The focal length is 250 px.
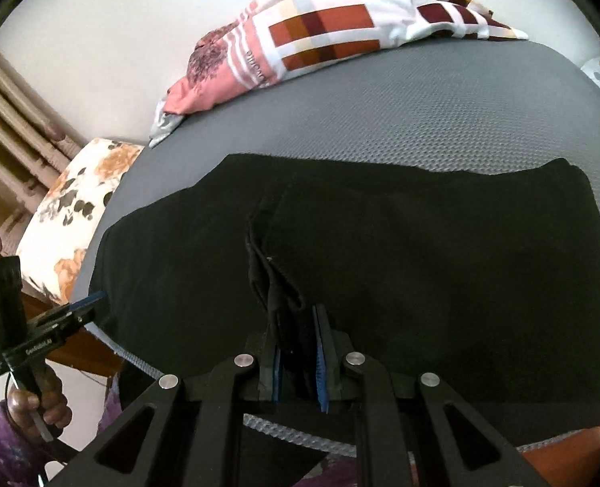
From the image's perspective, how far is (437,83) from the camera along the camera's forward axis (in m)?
0.219

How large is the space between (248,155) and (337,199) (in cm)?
12.8

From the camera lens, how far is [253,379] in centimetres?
7.4

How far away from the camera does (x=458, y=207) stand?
13.6 centimetres

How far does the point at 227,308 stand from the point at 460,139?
0.800 feet

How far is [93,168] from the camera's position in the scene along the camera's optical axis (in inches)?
23.37

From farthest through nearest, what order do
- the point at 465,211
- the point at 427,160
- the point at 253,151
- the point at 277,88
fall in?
the point at 277,88 → the point at 253,151 → the point at 427,160 → the point at 465,211

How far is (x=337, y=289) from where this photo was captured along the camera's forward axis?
14.3cm

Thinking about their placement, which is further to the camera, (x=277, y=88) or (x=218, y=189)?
(x=277, y=88)

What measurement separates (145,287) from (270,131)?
0.248 metres

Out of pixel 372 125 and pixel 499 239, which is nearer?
pixel 499 239

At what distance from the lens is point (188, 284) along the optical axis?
0.201 meters

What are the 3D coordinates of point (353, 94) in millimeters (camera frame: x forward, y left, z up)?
(271, -70, 192)

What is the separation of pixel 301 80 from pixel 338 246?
0.349 m

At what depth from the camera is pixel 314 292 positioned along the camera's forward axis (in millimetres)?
144

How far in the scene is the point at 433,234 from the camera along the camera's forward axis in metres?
0.134

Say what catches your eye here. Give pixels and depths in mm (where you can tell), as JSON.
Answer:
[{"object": "cloth", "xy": [417, 257], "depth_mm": 135}, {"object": "pants", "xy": [281, 293]}, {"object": "floral cushion", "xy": [68, 212]}]

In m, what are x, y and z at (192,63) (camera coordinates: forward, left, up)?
(0.406, 0.238, 0.408)
